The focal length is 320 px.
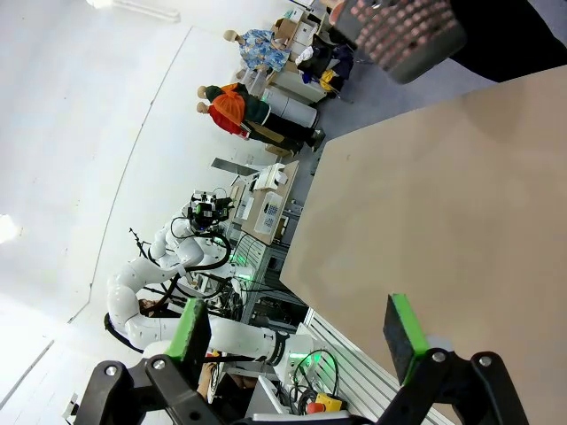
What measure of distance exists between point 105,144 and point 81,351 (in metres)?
2.874

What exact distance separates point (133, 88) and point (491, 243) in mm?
4633

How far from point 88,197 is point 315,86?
3513 mm

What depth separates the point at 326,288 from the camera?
889mm

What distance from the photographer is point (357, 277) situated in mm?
769

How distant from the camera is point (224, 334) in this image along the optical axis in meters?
0.981

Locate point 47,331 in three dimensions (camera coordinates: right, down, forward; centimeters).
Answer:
(-332.2, 158.9, 340.3)

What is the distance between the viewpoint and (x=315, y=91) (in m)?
4.000

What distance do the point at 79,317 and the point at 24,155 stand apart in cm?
260.8

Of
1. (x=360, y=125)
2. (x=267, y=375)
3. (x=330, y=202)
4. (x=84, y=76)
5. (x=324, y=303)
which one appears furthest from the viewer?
(x=84, y=76)

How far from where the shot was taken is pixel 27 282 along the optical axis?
148.55 inches

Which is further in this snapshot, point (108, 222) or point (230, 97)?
point (108, 222)

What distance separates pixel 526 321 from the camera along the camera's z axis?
33.0 centimetres

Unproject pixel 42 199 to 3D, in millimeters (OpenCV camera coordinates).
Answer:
(-3515, -269, 3718)

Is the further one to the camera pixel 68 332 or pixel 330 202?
pixel 68 332

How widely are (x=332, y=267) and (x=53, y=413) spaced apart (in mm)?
3380

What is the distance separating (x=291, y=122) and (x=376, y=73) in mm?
1348

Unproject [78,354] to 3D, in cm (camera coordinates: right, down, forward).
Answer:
(-272.4, 180.3, 333.8)

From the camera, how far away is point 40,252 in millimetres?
3814

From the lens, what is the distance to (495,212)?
445mm

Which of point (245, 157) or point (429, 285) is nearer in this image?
point (429, 285)

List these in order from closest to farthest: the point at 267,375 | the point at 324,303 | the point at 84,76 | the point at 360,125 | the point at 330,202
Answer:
the point at 324,303, the point at 330,202, the point at 267,375, the point at 360,125, the point at 84,76

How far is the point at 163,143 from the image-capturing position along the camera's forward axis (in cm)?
419.0
